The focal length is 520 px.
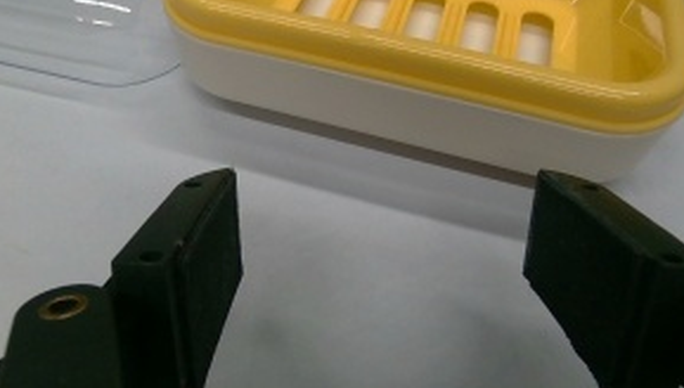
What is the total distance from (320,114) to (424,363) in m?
0.065

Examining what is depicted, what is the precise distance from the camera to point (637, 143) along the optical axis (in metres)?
0.114

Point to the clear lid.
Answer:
(41, 3)

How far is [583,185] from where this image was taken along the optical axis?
87 mm

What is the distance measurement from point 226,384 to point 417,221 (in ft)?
0.194

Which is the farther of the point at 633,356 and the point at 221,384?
the point at 221,384

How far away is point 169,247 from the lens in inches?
2.68

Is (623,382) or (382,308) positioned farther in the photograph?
(382,308)

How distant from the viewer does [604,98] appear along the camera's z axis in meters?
0.107

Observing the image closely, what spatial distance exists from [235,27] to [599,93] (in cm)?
8.2

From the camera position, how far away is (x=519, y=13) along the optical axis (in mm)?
165

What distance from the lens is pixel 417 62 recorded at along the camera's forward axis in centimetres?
11.3

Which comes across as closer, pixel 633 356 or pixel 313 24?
pixel 633 356

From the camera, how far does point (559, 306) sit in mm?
86

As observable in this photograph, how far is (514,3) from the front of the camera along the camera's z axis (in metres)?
0.167

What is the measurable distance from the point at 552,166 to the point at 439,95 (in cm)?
3.5

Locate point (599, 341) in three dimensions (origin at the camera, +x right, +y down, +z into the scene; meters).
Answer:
(0.038, 0.022, 0.075)

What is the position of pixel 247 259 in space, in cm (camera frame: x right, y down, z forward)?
(-2.3, 1.5, 12.3)
